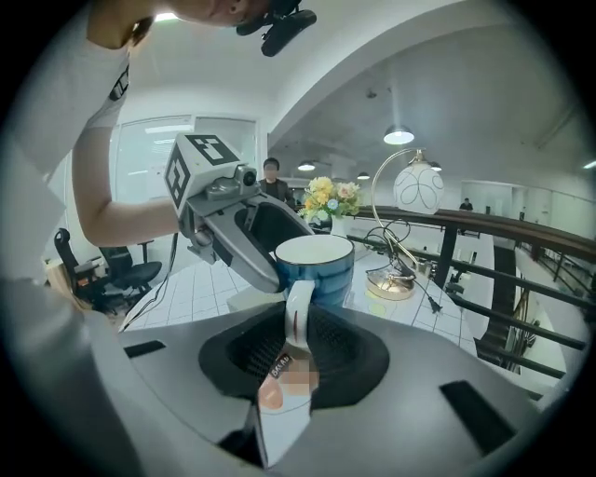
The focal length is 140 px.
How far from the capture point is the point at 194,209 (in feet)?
0.36

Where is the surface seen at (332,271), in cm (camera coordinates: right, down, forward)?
(2.9, 3.0, 11.3)

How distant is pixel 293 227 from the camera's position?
183 millimetres

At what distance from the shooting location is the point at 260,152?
6.102 feet

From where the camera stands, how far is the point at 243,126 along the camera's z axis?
5.524 ft

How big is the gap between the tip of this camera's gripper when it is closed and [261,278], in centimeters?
2.9

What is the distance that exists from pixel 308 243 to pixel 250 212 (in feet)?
0.26

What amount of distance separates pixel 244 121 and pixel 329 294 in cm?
243.1

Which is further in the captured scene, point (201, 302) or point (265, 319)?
point (201, 302)

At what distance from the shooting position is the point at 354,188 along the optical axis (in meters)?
0.51

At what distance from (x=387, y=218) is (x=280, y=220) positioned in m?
0.76

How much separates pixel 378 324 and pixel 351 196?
490 mm

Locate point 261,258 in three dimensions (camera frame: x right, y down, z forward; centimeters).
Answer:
(-3.0, 1.9, 11.2)

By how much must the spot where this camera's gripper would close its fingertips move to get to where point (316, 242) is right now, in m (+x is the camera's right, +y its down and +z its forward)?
(0.024, -0.046, 0.028)

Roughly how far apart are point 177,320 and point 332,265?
1.356ft

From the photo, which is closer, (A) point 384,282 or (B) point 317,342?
(B) point 317,342

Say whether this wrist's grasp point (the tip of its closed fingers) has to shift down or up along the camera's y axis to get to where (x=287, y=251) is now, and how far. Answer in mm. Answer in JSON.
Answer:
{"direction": "up", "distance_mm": 39}

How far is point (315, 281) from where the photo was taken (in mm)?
113

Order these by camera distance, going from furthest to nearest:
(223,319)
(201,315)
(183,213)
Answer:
1. (201,315)
2. (183,213)
3. (223,319)

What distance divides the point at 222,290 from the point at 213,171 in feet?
1.35

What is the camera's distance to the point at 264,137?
183.3 cm

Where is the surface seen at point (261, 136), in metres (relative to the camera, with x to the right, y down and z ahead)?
(-0.554, -1.467, 1.806)

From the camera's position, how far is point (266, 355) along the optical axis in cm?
7.8

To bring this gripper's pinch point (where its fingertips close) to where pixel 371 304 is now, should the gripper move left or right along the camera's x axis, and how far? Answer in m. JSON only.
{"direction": "right", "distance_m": 0.197}

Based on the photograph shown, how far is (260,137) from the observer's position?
1.80 meters

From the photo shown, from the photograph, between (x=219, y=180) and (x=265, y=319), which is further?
(x=219, y=180)

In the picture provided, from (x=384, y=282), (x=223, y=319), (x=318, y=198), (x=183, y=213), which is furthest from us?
(x=318, y=198)
